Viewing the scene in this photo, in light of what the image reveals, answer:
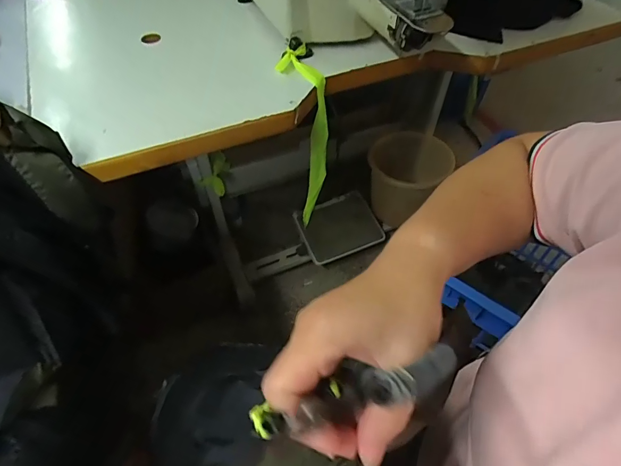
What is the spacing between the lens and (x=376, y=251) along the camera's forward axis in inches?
50.86

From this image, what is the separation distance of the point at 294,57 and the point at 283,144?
20.91 inches

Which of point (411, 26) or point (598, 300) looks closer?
point (598, 300)

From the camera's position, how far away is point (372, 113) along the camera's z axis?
3.930ft

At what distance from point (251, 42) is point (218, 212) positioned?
0.535m

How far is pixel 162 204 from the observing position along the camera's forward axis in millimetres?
1105

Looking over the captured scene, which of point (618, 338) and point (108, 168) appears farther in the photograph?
point (108, 168)

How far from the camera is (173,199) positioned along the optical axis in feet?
3.648

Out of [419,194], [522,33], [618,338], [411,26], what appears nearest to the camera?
[618,338]

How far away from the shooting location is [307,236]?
129.4cm

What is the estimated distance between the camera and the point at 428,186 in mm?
1163

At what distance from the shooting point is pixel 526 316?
268mm

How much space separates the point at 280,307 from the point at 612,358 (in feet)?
3.439

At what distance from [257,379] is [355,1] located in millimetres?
596

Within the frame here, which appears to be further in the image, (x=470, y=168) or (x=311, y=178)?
(x=311, y=178)

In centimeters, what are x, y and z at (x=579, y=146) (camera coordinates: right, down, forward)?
(19.8, -6.4, 28.4)

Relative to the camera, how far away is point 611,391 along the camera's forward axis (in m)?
0.198

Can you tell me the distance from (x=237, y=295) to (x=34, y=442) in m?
0.784

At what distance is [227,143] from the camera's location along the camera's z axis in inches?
24.57

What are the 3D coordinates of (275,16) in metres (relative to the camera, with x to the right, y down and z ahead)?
(-0.063, -0.391, 0.700)

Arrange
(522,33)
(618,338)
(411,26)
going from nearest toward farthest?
(618,338)
(411,26)
(522,33)

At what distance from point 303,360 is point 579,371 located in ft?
0.511

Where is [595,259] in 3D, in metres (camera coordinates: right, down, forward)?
(0.178, 0.016, 0.242)
